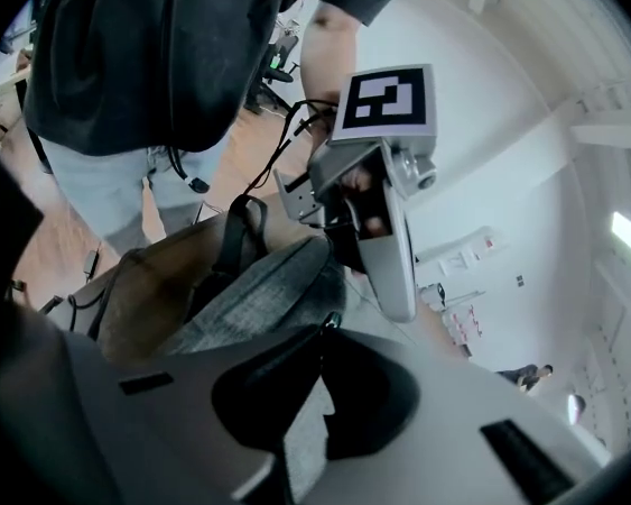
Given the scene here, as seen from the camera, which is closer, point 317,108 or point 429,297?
point 317,108

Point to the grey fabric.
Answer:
[258, 292]

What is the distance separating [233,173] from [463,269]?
268.9 cm

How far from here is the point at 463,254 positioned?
167.0 cm

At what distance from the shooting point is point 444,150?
4.805 ft

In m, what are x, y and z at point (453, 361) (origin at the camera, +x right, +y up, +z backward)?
(2.251, -1.868, -2.052)

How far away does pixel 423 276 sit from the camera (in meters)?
2.15

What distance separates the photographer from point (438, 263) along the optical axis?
1.92 meters

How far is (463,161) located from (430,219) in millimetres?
817

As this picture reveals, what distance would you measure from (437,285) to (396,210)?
2565mm

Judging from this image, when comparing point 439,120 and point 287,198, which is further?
point 439,120

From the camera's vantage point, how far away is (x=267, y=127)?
1.68 meters

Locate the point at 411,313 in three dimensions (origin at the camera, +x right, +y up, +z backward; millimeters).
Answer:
(77, -50, -121)

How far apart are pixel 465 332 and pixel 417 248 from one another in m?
1.84

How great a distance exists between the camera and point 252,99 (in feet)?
5.75

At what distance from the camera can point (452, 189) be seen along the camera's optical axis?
147.2cm

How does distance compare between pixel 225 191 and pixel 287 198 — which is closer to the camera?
pixel 287 198

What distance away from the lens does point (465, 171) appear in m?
1.42
